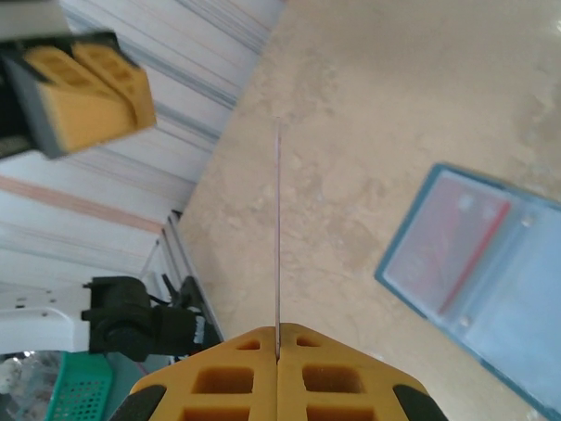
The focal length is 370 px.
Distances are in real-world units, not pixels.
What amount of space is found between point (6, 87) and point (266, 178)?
1.057ft

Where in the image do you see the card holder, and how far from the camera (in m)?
(489,278), 0.228 m

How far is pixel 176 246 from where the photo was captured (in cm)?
68.1

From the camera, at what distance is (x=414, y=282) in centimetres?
26.8

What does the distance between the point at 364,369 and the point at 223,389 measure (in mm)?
28

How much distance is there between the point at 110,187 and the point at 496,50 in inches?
25.25

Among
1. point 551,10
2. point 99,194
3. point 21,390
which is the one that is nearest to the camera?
point 551,10

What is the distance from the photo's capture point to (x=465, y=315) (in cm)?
23.2

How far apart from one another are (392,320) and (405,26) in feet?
0.934

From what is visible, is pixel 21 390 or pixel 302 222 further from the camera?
pixel 21 390

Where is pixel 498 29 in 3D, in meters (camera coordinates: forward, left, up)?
(0.281, -0.169, 0.140)

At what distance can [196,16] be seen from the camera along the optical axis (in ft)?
2.042

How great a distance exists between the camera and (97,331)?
15.57 inches

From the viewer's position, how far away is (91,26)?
0.566m

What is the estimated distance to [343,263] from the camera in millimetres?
335

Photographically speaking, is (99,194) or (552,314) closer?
(552,314)

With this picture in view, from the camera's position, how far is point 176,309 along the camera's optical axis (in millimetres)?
481

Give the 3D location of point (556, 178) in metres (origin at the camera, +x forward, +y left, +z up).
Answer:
(0.220, -0.167, 0.019)
